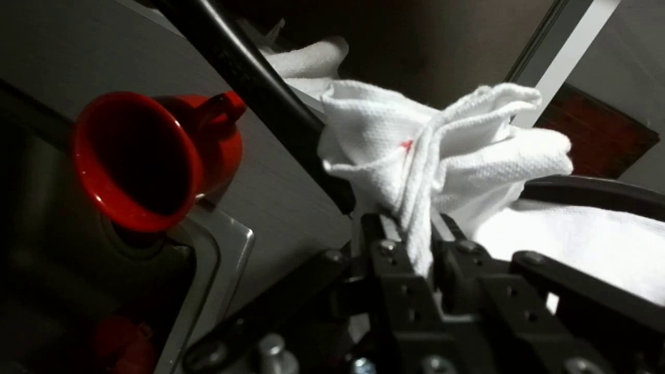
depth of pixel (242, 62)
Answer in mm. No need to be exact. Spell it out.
one hundred sixty-seven millimetres
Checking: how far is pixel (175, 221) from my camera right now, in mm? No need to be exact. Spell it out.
two hundred fifty millimetres
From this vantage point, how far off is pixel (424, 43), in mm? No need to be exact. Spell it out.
one thousand one hundred eighty-two millimetres
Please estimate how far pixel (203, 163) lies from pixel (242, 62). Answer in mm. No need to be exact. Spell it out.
one hundred two millimetres
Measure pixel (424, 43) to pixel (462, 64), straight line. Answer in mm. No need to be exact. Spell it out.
one hundred thirty-five millimetres
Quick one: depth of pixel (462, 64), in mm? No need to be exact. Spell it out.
one thousand one hundred eighty millimetres
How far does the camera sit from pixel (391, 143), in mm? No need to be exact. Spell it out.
one hundred fifty-one millimetres
